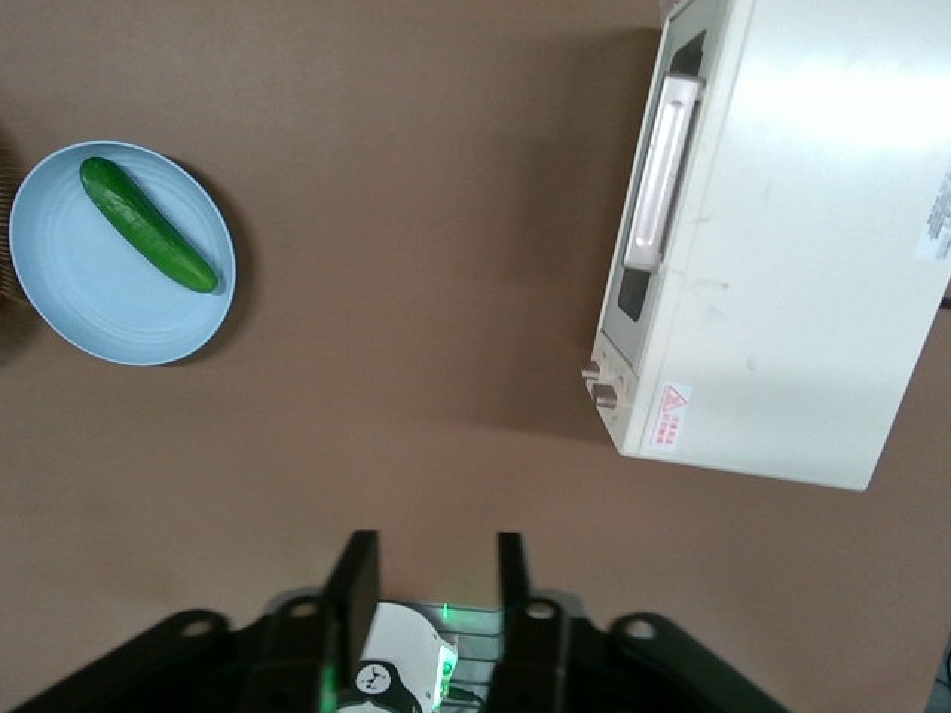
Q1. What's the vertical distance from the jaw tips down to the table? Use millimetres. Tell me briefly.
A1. The drop is 476 mm.

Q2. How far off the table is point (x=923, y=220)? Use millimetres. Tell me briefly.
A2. Its height is 212 mm.

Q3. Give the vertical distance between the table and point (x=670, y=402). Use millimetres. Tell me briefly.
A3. It's 211 mm up.

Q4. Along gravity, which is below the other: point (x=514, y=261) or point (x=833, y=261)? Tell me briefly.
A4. It's point (x=514, y=261).

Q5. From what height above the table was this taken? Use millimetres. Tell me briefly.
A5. It's 610 mm up.

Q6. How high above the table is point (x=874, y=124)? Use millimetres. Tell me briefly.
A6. Its height is 212 mm.

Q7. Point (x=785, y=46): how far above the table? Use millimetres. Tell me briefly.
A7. Its height is 211 mm.

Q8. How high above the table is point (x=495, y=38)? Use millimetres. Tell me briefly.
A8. It's 0 mm up.

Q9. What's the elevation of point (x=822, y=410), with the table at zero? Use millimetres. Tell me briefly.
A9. Its height is 211 mm.

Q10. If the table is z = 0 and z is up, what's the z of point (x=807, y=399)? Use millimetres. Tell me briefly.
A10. Its height is 211 mm.

